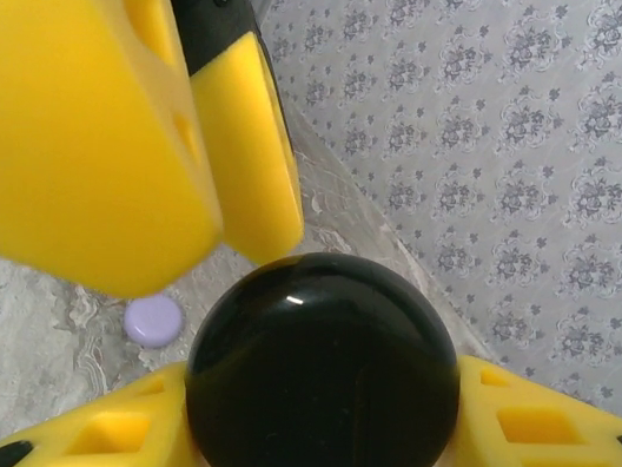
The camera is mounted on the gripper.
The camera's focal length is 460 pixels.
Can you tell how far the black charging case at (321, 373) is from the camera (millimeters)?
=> Approximately 74 millimeters.
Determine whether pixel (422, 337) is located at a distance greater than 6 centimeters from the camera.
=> Yes.
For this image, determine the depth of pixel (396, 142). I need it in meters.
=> About 0.669 meters from the camera.
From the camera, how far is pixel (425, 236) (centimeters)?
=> Estimated at 66.6 centimeters.
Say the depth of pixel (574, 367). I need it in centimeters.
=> That's 55.7 centimeters.
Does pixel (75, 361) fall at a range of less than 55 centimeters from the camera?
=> Yes.
